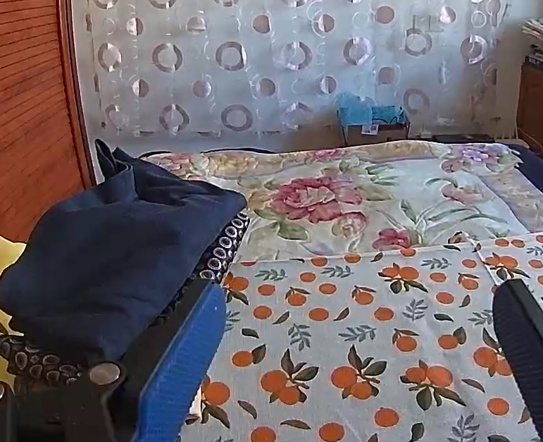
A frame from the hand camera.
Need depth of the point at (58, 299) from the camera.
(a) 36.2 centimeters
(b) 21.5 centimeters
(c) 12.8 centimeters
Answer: a
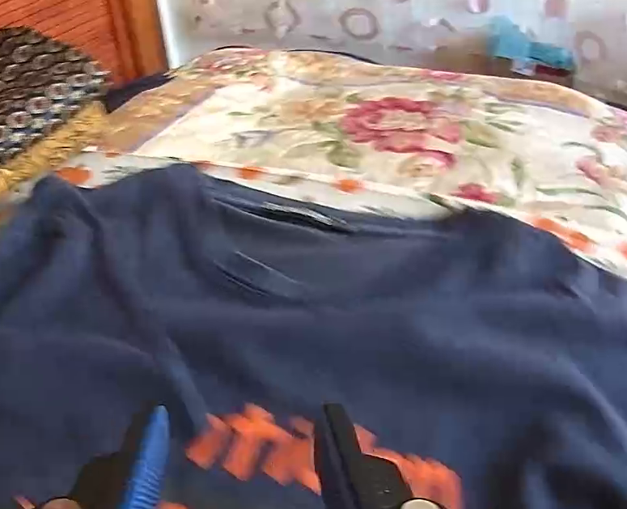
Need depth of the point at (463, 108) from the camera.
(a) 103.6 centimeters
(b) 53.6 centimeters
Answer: a
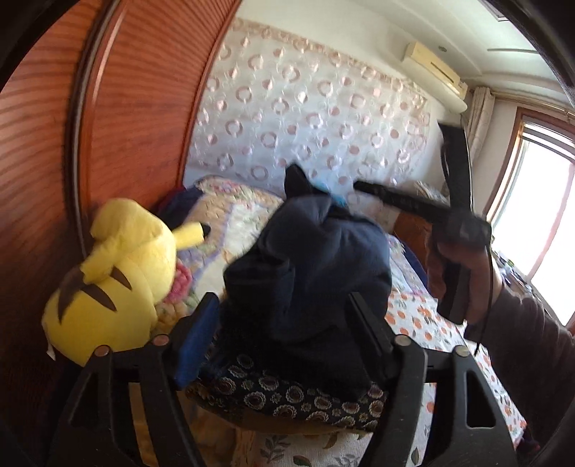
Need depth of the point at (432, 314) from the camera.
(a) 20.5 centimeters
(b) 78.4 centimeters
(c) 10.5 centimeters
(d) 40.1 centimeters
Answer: d
